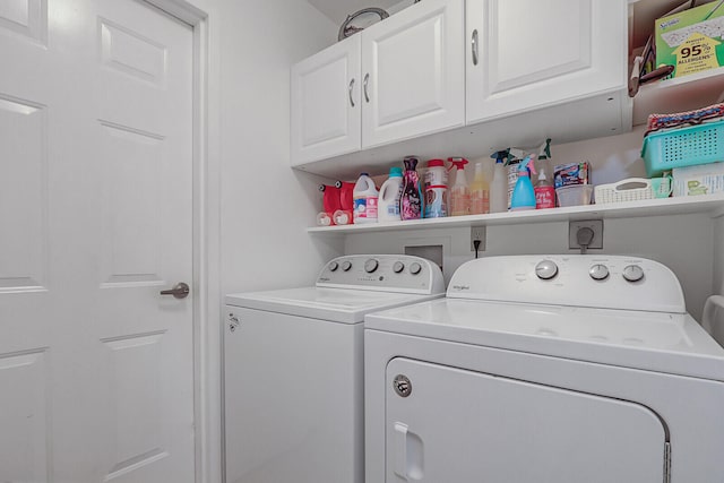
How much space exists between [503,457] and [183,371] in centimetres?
129

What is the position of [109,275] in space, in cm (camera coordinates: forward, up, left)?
(131, -13, 93)

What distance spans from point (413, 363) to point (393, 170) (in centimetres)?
106

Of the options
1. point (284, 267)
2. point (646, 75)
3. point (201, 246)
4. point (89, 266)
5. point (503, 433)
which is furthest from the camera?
point (284, 267)

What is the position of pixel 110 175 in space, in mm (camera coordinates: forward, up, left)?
(1315, 243, 933)

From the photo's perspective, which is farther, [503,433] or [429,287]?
[429,287]

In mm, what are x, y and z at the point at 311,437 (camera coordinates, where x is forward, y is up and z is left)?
(1117, -616, 159)

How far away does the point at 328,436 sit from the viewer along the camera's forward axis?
1.07m

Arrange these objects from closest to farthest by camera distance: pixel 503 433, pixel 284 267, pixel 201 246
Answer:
pixel 503 433 → pixel 201 246 → pixel 284 267

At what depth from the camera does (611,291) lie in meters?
1.14

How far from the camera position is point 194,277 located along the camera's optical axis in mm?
1532

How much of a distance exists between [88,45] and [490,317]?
1648 millimetres

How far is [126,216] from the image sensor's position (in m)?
1.35

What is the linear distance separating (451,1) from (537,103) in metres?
0.52

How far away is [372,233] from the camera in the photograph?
2.08 meters

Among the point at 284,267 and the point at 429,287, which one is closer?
the point at 429,287

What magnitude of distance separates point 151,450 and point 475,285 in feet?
4.74

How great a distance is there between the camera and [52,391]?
46.4 inches

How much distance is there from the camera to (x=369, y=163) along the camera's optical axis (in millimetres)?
1822

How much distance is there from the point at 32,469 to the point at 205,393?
1.80 ft

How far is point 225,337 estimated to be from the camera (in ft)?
4.89

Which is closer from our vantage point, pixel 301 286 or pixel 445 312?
pixel 445 312

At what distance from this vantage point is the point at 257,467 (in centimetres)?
132
